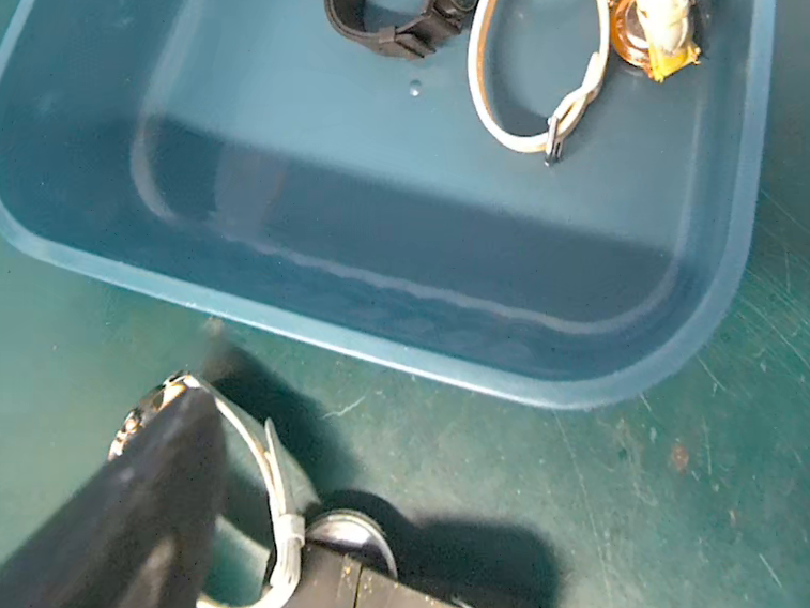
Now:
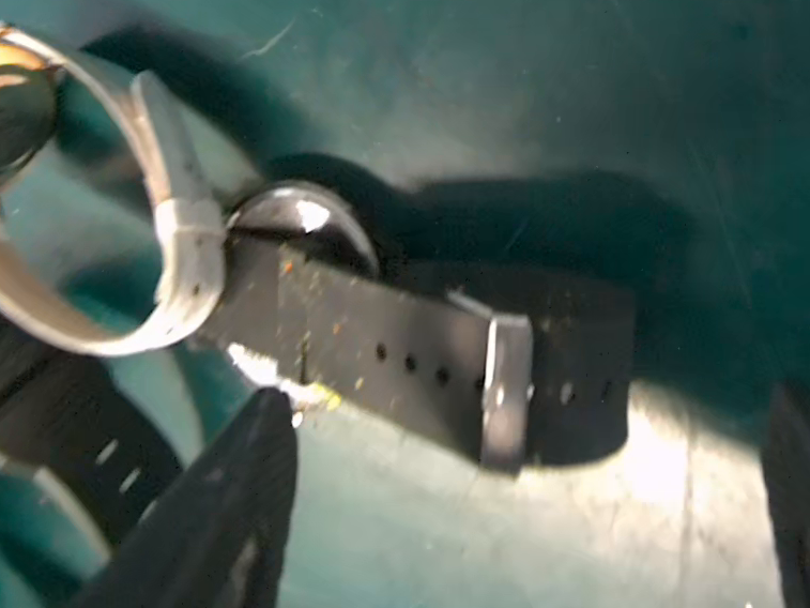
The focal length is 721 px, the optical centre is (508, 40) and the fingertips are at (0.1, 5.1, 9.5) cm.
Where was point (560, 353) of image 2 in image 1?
out of view
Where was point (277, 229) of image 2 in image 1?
[335, 542]
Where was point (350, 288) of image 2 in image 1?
[393, 590]
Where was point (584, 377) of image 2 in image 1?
out of view
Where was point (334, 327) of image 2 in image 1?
out of view
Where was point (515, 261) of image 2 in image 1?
[482, 582]
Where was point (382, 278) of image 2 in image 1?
[405, 584]
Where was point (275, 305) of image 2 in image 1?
[333, 597]
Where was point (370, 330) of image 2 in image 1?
out of view
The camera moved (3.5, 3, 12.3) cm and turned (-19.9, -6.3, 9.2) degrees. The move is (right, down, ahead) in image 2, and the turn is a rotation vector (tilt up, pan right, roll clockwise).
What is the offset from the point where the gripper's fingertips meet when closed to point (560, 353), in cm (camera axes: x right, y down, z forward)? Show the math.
In image 1: out of view, so can't triangulate
Depth by eye ≈ 10.6 cm
Right of the camera ≈ 0.8 cm
Down from the camera ≈ 4.3 cm
From the fingertips = (right, down, depth) − fingertips = (0.8, 4.3, 10.6) − (0.1, 5.1, 9.5) = (0.7, -0.8, 1.1) cm
Between the fingers? maybe
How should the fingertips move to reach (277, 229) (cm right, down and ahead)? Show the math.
In image 1: (335, 542)
Lens distortion: small
With the camera's turn undone = (335, 542) rotated by (19.9, 6.3, -9.2) degrees = (488, 240)
Parallax in x = 488 − 277 = 211 px
Pixels from centre = 488 − 508 = -20 px
Depth = (focal length × move right − pixels from centre × move ahead) / parallax = (721 × 3.5 − (-20) × 12.3) / 211 = (2523.5 − (-246)) / 211 = 2769.5 / 211 = 13.1 cm
Right of the camera ≈ -4.2 cm
Down from the camera ≈ 3.2 cm
From the fingertips = (right, down, depth) − fingertips = (-4.2, 3.2, 13.1) − (0.1, 5.1, 9.5) = (-4.3, -1.9, 3.6) cm
Between the fingers? no
